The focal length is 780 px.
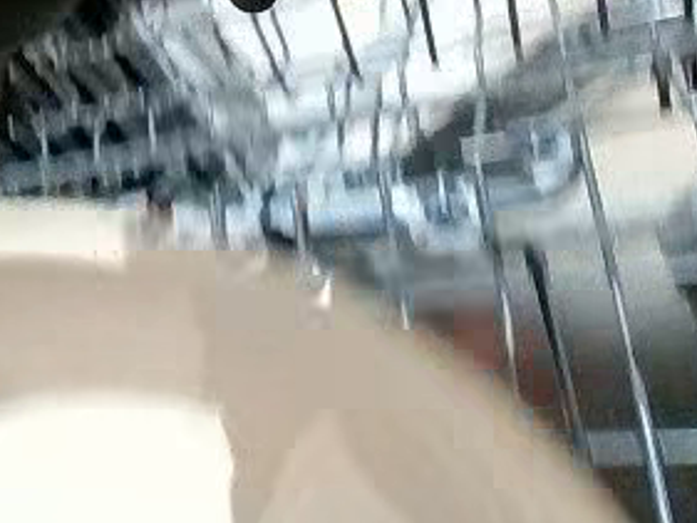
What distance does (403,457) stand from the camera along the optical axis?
0.18m

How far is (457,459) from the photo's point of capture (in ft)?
0.58

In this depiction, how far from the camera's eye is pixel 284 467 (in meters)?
0.18

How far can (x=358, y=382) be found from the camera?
182mm

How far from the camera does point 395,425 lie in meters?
0.18
